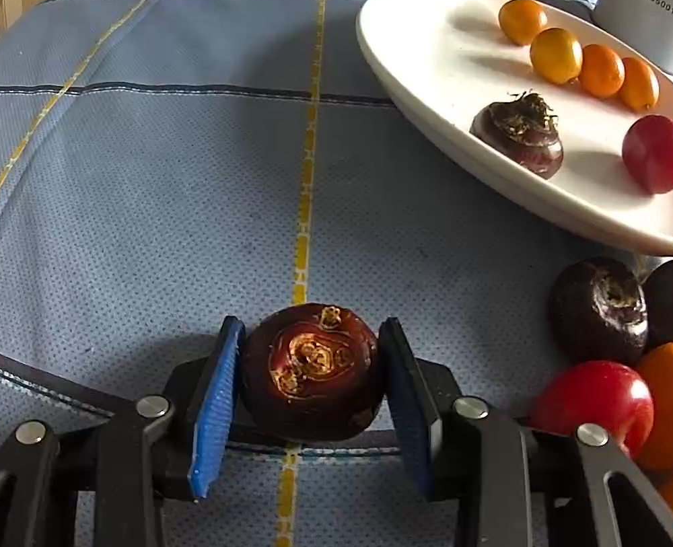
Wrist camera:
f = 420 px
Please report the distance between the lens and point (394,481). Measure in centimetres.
11.0 centimetres.
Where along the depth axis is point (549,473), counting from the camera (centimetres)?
6.9 centimetres.
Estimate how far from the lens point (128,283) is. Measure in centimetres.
13.6 centimetres.
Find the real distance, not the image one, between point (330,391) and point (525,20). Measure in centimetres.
28.2 centimetres.
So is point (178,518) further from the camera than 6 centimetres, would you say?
Yes.
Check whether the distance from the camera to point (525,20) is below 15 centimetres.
No.
